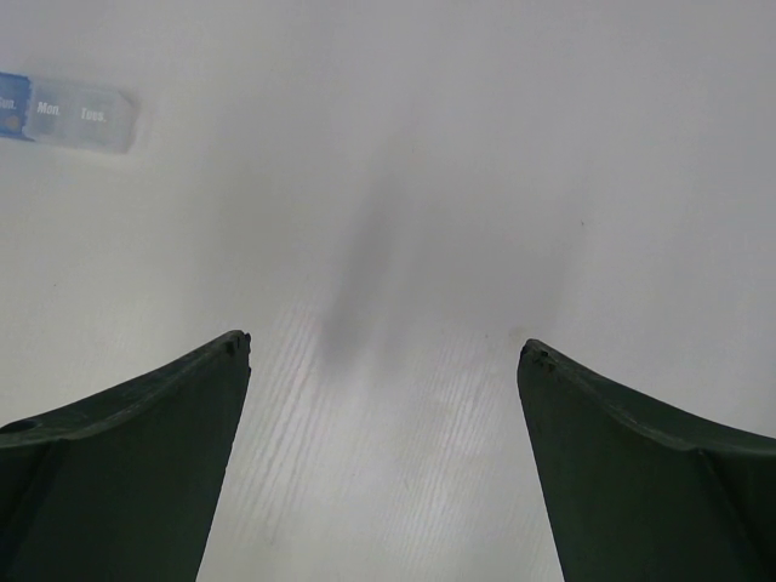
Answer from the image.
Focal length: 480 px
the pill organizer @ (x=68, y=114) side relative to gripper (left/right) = left
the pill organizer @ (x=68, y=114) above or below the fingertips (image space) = above
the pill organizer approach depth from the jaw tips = 20.2 centimetres
